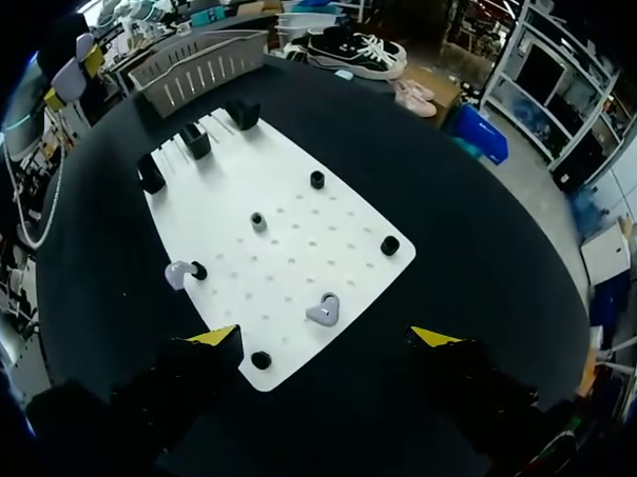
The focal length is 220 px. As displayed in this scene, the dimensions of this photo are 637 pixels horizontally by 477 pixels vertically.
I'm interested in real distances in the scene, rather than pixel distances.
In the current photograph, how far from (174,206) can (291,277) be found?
13.6cm

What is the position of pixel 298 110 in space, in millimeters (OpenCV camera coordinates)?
(-26, -166, 251)

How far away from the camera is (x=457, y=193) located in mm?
200

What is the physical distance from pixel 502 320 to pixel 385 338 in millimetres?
123

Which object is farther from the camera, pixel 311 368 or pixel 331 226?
pixel 331 226

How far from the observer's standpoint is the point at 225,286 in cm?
15.1

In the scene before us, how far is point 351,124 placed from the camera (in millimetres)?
238

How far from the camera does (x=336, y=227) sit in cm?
17.2

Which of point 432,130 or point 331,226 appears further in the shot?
point 432,130

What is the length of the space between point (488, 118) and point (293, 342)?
1737 millimetres

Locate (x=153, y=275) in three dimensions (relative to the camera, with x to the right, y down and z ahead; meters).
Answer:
(-0.150, 0.032, 0.160)

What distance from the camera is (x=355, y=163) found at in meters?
0.210

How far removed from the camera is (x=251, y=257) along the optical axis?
161mm

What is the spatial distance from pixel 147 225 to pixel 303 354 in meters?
0.196

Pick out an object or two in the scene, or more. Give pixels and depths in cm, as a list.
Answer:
- small lavender earbud (322,311): 11.5 cm

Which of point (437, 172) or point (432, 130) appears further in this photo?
point (432, 130)

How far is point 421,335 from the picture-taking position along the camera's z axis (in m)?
0.085

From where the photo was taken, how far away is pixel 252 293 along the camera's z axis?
150 mm
